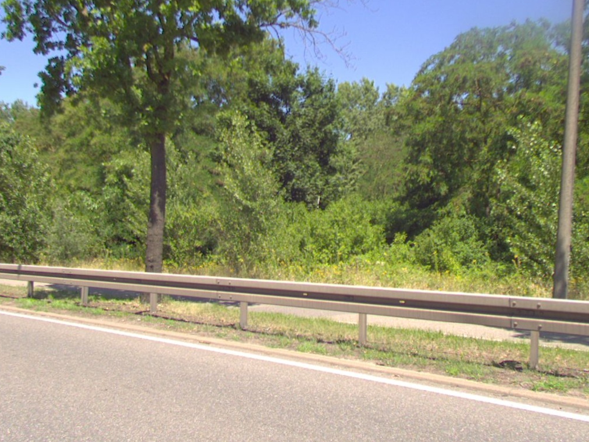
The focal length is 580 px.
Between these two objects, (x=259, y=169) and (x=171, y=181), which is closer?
(x=259, y=169)

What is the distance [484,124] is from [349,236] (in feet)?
21.6

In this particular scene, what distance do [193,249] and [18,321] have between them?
12.3 m

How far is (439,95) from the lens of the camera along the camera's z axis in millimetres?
21775

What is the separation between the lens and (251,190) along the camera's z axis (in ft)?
59.0

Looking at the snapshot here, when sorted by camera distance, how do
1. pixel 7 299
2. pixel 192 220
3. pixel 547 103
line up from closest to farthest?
pixel 7 299 < pixel 547 103 < pixel 192 220

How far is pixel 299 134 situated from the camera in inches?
1111

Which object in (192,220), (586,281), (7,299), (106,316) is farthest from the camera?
(192,220)

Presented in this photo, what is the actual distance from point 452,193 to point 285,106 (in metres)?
9.69

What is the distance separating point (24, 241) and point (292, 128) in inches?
516

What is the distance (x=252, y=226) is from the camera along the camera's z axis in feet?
61.3

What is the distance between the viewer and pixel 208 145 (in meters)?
28.4

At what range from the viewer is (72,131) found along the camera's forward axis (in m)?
34.1

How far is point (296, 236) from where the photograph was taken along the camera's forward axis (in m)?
21.0

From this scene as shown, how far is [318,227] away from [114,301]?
1096 centimetres

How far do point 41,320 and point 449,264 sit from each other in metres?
10.3

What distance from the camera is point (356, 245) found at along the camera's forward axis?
65.8 ft

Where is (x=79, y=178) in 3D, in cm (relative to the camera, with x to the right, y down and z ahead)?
(-1220, -232, 3245)

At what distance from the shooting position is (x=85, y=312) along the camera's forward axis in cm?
951

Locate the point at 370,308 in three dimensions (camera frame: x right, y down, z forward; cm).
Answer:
(84, 95, 649)

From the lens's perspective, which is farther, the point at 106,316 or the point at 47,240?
the point at 47,240

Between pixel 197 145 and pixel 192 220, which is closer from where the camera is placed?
pixel 192 220

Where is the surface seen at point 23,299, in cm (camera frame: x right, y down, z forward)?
(-569, 160, 1196)
